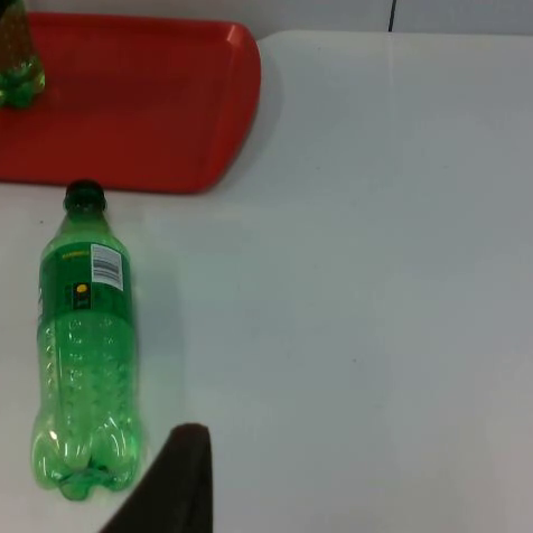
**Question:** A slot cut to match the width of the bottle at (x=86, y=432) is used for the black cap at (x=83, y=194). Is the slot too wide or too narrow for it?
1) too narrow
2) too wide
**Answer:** 2

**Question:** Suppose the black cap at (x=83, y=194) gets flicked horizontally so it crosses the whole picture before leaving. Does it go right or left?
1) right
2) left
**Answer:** 1

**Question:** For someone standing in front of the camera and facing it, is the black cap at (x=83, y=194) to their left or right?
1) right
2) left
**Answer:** 1

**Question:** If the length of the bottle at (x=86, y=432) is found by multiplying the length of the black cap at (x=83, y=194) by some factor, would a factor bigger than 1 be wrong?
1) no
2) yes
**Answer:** 1

